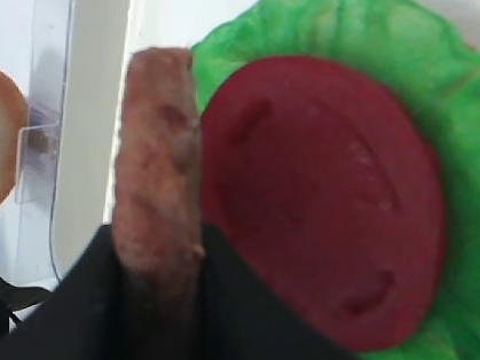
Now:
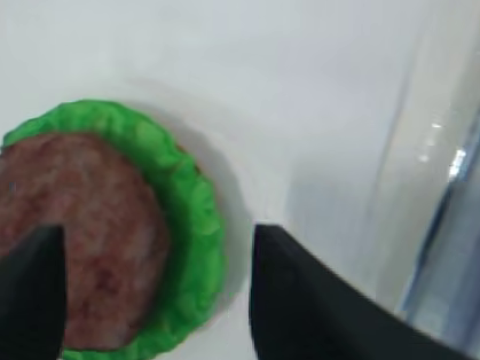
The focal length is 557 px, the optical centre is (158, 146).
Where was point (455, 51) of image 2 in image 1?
out of view
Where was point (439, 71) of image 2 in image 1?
out of view
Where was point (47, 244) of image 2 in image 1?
on the gripper
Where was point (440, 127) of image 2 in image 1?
out of view
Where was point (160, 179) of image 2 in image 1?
[433, 102]
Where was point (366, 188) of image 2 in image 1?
out of view
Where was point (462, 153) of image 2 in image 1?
out of view
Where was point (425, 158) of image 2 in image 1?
out of view
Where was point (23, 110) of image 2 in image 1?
[219, 19]
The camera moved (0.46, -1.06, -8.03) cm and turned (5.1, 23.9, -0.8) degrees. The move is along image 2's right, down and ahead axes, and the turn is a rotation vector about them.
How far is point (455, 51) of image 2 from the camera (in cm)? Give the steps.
Same point in image 1: out of view, so can't triangulate
Estimated depth ≈ 20.7 cm
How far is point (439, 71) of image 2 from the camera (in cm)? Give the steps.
Same point in image 1: out of view, so can't triangulate
Estimated depth ≈ 21.0 cm
